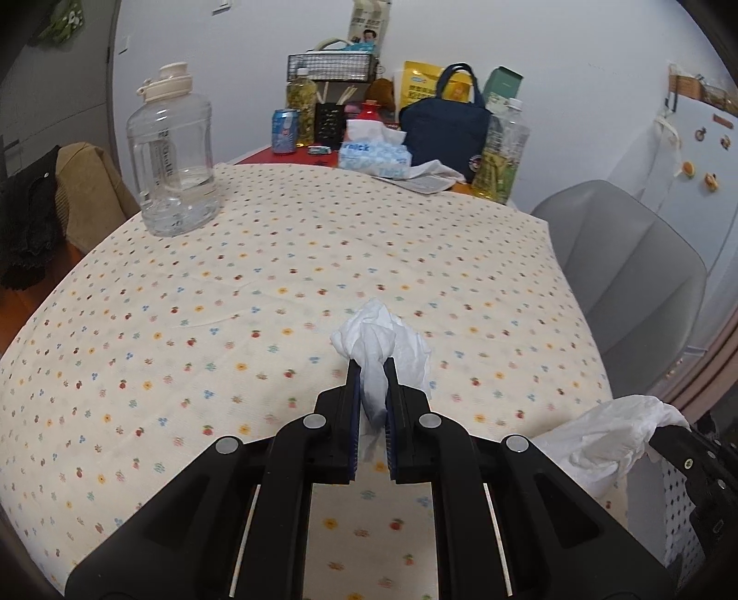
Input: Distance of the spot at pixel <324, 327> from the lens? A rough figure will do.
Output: 23 centimetres.
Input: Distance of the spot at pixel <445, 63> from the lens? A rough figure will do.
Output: 66 centimetres.
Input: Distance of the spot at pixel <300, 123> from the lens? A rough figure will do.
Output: 65 centimetres.
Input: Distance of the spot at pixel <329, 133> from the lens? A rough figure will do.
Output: 73 centimetres.
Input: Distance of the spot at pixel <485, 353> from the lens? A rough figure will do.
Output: 23 centimetres.
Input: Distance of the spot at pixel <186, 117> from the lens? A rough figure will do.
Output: 23 centimetres.
